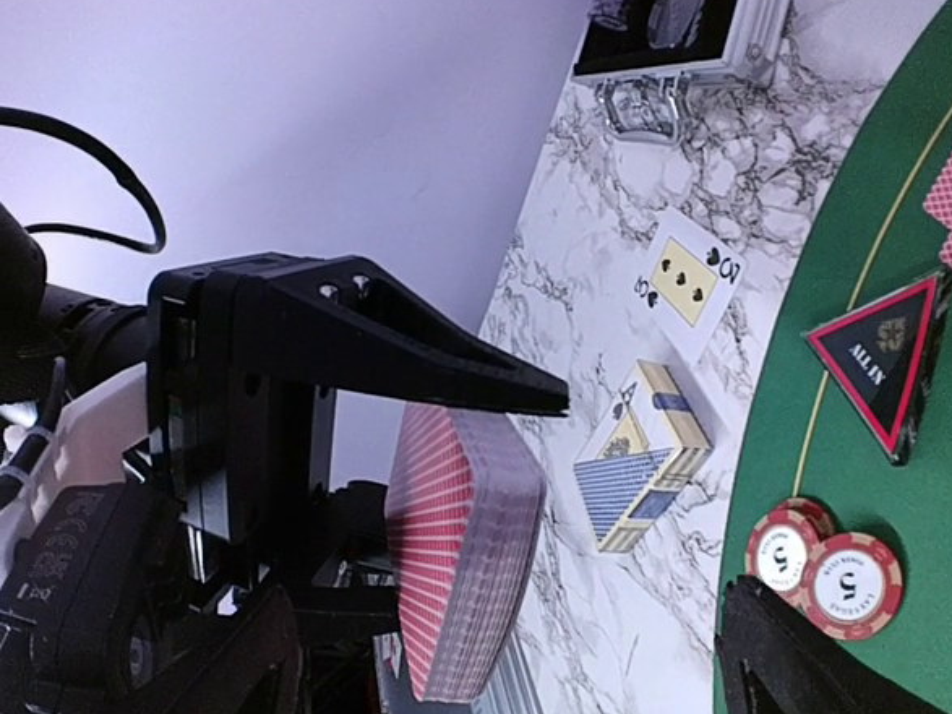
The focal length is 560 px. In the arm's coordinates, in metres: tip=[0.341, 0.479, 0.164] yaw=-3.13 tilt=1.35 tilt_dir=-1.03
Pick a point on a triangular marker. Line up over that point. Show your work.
Triangular marker: pixel (881, 348)
Where the gripper would land: (512, 620)
Offset right in the image ≈ 0.019 m
Offset up in the image ≈ 0.077 m
Image right, in the arm's axes = (cos(yaw), sin(yaw)) = (cos(-3.13), sin(-3.13)) = (-1.000, -0.012)
Image up, in the arm's axes = (-sin(yaw), cos(yaw)) = (0.012, -1.000)
Move = offset right × image right + offset up × image up = 0.019 × (-1.000, -0.012) + 0.077 × (0.012, -1.000) = (-0.018, -0.077) m
Target = tip + move = (0.341, 0.479) + (-0.018, -0.077) = (0.323, 0.402) m
Distance to move = √((-0.018)² + (-0.077)²) = 0.079 m
Lined up already (within 0.02 m)? 0.079 ≥ 0.02, so no
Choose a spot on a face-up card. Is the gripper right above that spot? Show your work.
Face-up card: pixel (690, 276)
Where the gripper would land: (512, 620)
Offset right in the image ≈ -0.078 m, after correcting for the viewing angle (in raw pixels, the point is right of the landing spot)
Offset up in the image ≈ 0.178 m
Image right, in the arm's axes = (cos(yaw), sin(yaw)) = (cos(-3.13), sin(-3.13)) = (-1.000, -0.012)
Image up, in the arm's axes = (-sin(yaw), cos(yaw)) = (0.012, -1.000)
Move = offset right × image right + offset up × image up = -0.078 × (-1.000, -0.012) + 0.178 × (0.012, -1.000) = (0.080, -0.177) m
Target = tip + move = (0.341, 0.479) + (0.080, -0.177) = (0.421, 0.302) m
Distance to move = √(0.080² + (-0.177)²) = 0.194 m
Lined up (within 0.02 m)? 0.194 ≥ 0.02, so no
